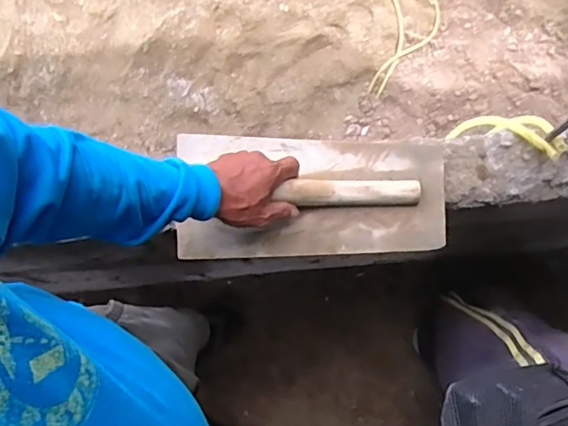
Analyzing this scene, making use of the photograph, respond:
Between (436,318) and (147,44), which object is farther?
(147,44)

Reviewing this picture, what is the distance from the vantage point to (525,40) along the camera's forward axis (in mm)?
1919

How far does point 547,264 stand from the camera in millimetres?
1355

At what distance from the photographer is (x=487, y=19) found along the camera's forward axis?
192.2cm

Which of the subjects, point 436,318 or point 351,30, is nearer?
point 436,318

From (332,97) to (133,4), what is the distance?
72.9 cm

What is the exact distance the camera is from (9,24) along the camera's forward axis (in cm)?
174.3

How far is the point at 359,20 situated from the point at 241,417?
54.01 inches

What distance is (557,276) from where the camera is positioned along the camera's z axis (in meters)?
1.36

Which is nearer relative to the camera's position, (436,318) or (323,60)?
(436,318)

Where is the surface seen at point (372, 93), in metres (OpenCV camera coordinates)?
(0.301, -0.403, 1.757)

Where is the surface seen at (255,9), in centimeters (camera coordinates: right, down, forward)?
(-9.5, -68.6, 176.5)

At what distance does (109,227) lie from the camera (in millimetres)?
467

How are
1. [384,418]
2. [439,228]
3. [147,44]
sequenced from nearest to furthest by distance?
[439,228], [384,418], [147,44]

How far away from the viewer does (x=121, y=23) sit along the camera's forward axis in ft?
5.67

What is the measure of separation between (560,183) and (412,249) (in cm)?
21.1

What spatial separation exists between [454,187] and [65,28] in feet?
5.05

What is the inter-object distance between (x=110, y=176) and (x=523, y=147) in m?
0.51

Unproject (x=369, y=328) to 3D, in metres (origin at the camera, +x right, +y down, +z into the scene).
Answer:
(0.223, 0.304, 1.336)

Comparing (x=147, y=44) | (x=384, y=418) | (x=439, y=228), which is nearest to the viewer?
(x=439, y=228)

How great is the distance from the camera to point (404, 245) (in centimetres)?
63.7

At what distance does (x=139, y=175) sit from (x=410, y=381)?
3.472 feet

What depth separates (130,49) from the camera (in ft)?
5.67
